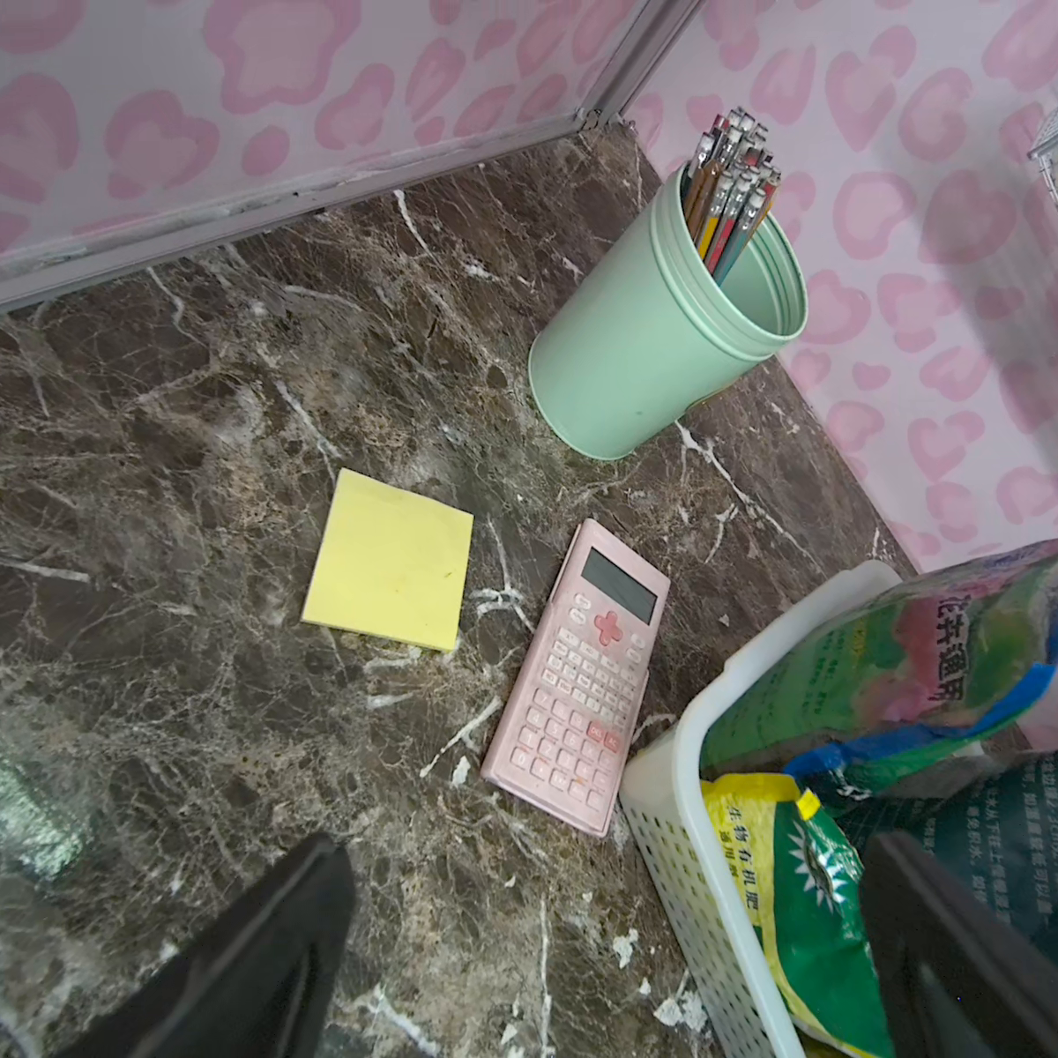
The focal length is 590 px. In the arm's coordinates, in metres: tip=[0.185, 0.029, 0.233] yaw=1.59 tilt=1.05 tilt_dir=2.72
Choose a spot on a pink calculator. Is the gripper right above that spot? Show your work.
Pink calculator: at (577, 679)
Where the gripper would land: (299, 839)
Offset right in the picture ≈ 0.129 m
Offset up in the picture ≈ 0.076 m
Picture right, in the arm's axes = (cos(yaw), sin(yaw)) = (cos(1.59), sin(1.59)) = (-0.019, 1.000)
Picture up, in the arm's axes = (-sin(yaw), cos(yaw)) = (-1.000, -0.019)
Move = offset right · picture right + offset up · picture up = 0.129 · (-0.019, 1.000) + 0.076 · (-1.000, -0.019) = (-0.078, 0.128) m
Goal = tip + move = (0.185, 0.029) + (-0.078, 0.128) = (0.107, 0.157) m
Distance to move = √((-0.078)² + 0.128²) = 0.150 m
Lined up (within 0.02 m)? 0.150 ≥ 0.02, so no
